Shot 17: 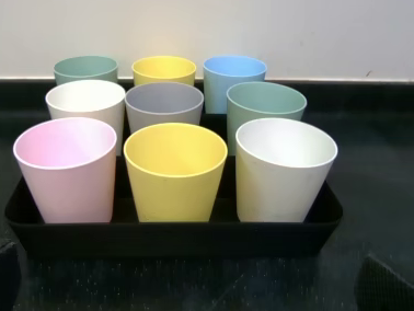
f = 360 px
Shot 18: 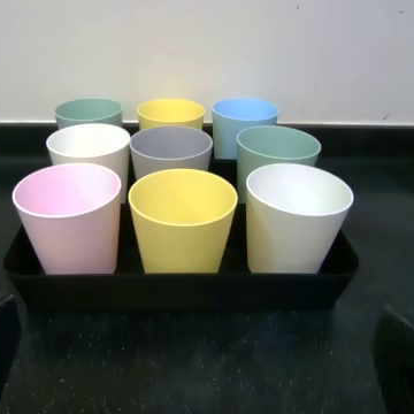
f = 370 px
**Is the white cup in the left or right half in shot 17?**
right

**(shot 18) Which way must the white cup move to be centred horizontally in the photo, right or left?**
left

